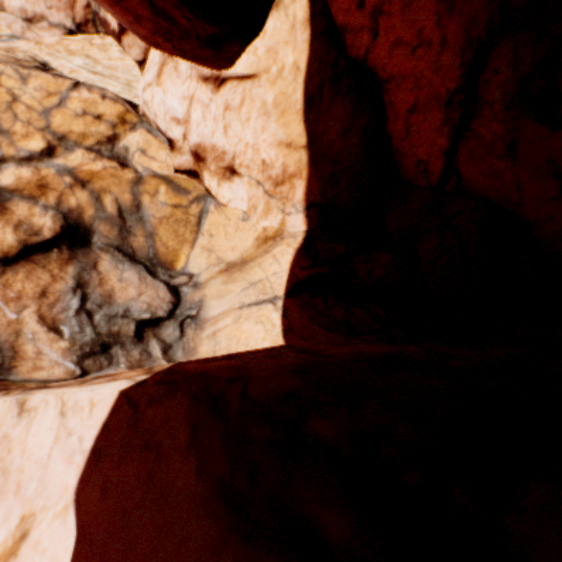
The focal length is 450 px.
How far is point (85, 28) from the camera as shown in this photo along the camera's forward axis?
27.2 m

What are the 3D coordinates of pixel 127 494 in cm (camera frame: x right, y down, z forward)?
(-149, 207, 425)

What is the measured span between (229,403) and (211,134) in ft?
39.2

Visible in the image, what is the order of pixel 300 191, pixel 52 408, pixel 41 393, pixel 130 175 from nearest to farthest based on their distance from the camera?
pixel 52 408 < pixel 41 393 < pixel 300 191 < pixel 130 175

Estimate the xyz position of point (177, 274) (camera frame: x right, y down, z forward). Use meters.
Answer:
(-3.68, -0.22, 15.44)

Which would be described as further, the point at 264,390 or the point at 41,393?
the point at 41,393

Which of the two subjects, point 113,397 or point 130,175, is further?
point 130,175

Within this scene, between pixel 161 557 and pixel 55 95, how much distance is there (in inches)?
634

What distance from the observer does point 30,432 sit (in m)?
5.61

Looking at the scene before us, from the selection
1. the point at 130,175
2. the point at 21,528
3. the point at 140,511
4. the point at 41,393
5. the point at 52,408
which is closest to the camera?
the point at 140,511

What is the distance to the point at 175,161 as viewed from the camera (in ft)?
51.7

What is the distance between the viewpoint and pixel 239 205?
1529cm

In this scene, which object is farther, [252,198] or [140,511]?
[252,198]

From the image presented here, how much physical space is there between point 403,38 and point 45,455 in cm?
1162

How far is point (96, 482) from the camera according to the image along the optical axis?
14.8 feet

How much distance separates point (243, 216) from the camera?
595 inches

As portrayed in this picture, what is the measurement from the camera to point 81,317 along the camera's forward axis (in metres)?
13.2

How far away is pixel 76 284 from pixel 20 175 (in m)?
3.98

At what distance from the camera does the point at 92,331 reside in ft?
43.3

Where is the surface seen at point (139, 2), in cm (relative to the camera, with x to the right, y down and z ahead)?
(-150, -291, 455)

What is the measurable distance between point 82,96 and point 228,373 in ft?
47.8

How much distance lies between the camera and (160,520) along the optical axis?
397 cm

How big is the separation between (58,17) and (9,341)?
25.0 meters
